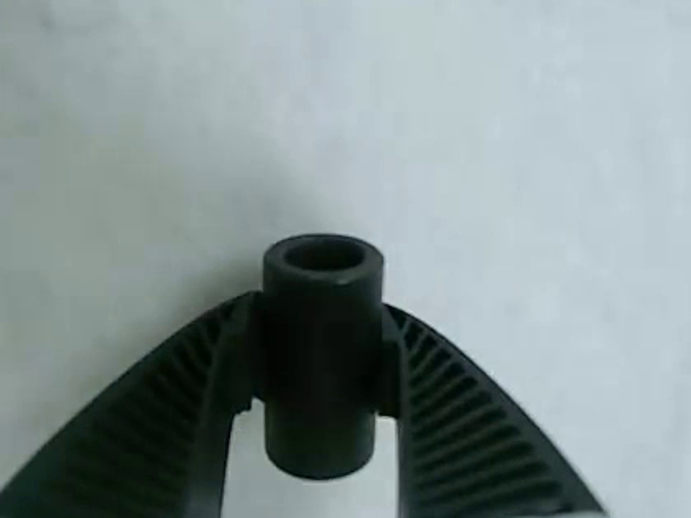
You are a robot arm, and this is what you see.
> How far is the spot at pixel (249, 430) away from the spot at pixel (491, 138) in centimetres?
6.9 cm.
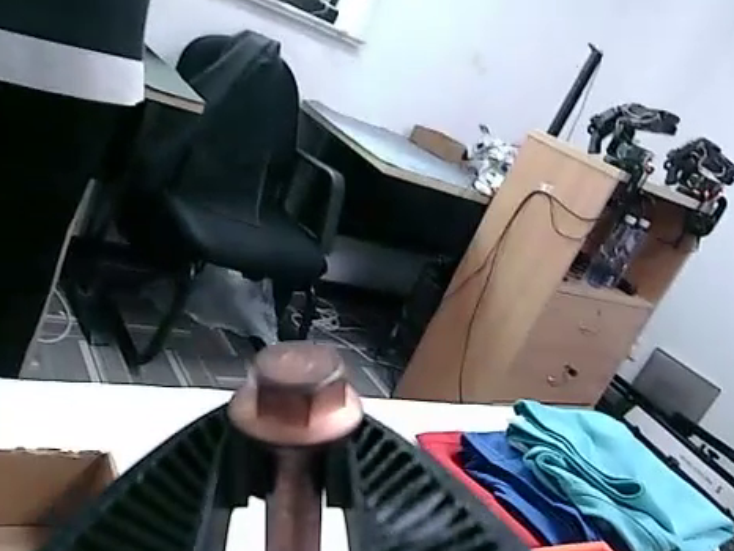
> How far is the spot at pixel (632, 271) away from the spot at pixel (426, 22) in centimetres?
97.8 cm.
